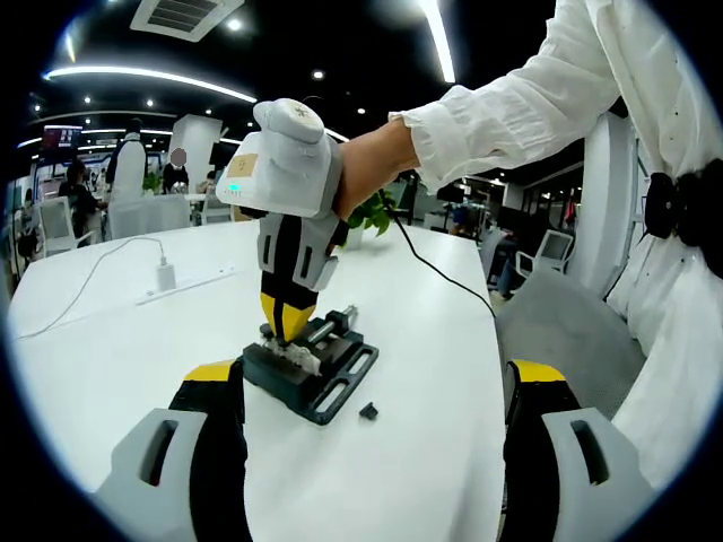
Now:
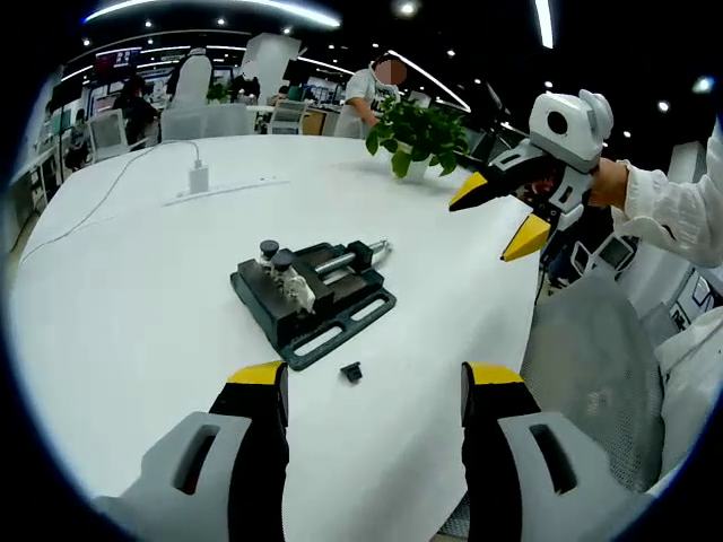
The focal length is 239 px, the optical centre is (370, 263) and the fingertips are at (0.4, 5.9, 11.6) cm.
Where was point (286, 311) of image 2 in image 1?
[300, 378]
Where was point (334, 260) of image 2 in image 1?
[319, 330]
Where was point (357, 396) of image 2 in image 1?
[379, 431]
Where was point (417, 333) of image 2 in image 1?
[406, 371]
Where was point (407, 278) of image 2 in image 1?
[379, 330]
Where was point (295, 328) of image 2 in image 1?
[311, 390]
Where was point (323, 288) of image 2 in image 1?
[322, 353]
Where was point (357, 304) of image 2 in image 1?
[349, 361]
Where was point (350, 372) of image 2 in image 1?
[368, 411]
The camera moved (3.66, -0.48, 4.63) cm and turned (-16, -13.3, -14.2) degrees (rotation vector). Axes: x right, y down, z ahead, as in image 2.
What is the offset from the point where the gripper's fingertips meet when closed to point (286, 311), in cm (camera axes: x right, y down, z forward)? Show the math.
In image 1: (300, 378)
Lens distortion: too large to triangulate
Estimated depth ≈ 18.0 cm
Right of the camera ≈ -6.7 cm
Down from the camera ≈ 3.8 cm
Offset = (right, down, depth) - fingertips = (-6.7, 3.8, 18.0) - (0.4, 5.9, 11.6) = (-7.1, -2.1, 6.4) cm
Between the fingers? no
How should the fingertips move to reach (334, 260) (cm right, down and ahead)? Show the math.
In image 1: (319, 330)
Lens distortion: too large to triangulate
Estimated depth ≈ 26.0 cm
Right of the camera = (x - centre x) * depth / focal length = (334 - 370) * 26.0 / 239 = -3.9 cm
Down from the camera = (y - centre y) * depth / focal length = (260 - 263) * 26.0 / 239 = -0.3 cm
Offset = (right, down, depth) - fingertips = (-3.9, -0.3, 26.0) - (0.4, 5.9, 11.6) = (-4.3, -6.2, 14.4) cm
Between the fingers? no
